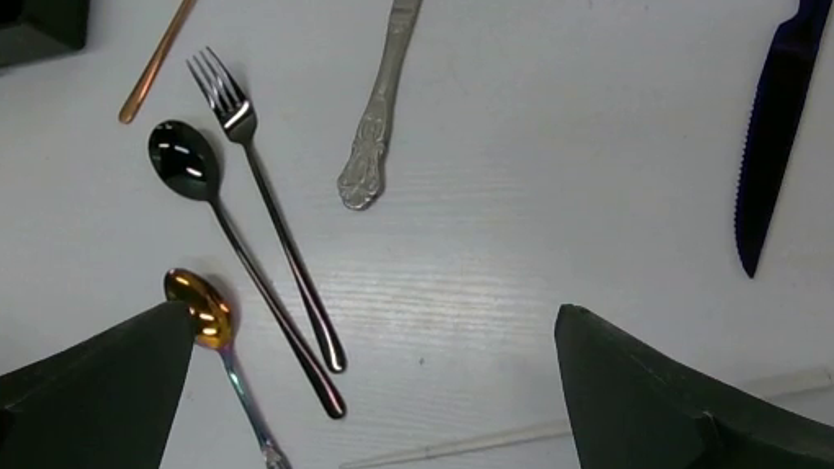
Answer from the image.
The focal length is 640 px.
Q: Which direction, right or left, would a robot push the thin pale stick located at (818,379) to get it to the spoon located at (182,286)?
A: left
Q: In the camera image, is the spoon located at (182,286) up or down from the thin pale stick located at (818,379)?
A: up
